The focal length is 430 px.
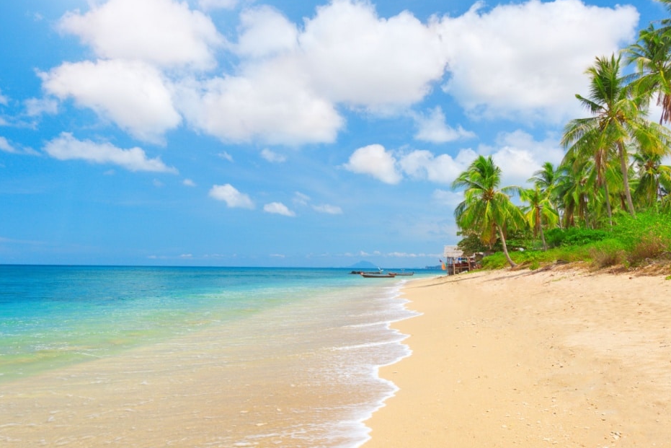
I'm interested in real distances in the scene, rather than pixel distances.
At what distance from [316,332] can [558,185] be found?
38.9 meters

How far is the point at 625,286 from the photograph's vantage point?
1280cm

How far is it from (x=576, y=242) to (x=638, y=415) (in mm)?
29867

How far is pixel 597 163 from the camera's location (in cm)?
2626

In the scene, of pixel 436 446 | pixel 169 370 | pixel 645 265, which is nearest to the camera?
pixel 436 446

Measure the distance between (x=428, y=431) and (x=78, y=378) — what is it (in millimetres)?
6058

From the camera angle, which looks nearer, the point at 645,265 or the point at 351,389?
the point at 351,389

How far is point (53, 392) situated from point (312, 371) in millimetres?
4085

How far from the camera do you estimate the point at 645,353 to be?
610cm

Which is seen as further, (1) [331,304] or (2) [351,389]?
(1) [331,304]

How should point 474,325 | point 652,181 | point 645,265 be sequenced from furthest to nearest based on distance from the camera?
point 652,181, point 645,265, point 474,325

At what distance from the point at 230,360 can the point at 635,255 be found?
49.5 feet

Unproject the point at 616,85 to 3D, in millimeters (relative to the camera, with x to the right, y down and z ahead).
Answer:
(15950, -7825, 26104)

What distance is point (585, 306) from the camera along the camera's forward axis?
423 inches

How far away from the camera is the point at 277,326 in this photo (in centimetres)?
1329

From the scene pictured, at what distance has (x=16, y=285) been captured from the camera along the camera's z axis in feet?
137

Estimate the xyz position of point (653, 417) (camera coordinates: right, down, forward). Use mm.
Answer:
(2973, 1828, 4151)

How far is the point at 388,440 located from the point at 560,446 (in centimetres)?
151

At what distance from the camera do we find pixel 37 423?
483cm

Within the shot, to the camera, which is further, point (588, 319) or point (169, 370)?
point (588, 319)

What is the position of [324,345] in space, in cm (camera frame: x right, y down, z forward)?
(-27, 283, 977)

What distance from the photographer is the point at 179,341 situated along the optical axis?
10.7 m

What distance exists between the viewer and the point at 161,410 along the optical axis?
5.21 m
